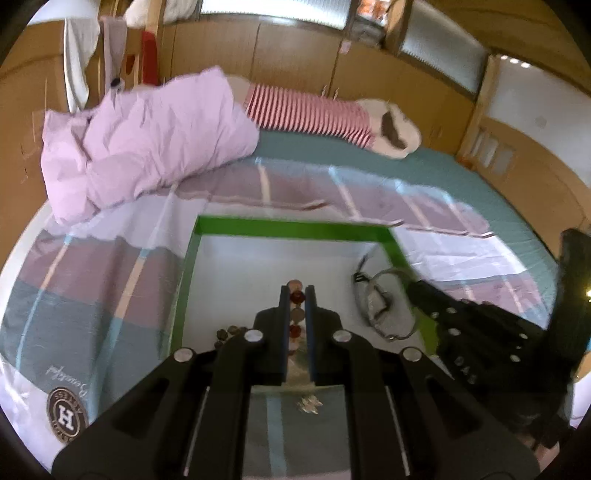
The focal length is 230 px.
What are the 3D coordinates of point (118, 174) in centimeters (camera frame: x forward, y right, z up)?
(31.3, -32.5, 11.1)

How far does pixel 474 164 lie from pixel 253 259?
160.1 centimetres

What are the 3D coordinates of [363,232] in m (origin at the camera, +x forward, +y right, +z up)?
(0.323, 0.100, 0.003)

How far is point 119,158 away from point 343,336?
466 millimetres

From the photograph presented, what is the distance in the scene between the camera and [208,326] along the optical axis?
0.763 feet

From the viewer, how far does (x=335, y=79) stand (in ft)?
2.930

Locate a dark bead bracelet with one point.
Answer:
[224, 333]

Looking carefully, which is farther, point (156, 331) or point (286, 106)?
point (286, 106)

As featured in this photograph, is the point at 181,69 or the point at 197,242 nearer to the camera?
the point at 197,242

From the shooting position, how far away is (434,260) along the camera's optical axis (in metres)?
0.395

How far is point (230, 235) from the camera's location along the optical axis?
0.295 meters

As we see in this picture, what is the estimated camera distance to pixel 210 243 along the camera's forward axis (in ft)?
0.950

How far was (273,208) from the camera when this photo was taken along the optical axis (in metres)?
0.430

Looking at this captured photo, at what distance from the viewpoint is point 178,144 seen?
1.292 feet

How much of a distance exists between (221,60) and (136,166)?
2.508 ft

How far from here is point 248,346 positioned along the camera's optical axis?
0.231ft

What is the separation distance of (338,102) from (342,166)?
1.397 feet

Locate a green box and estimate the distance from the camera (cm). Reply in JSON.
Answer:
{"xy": [296, 230], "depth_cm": 30.5}

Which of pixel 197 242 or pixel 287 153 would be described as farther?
pixel 287 153
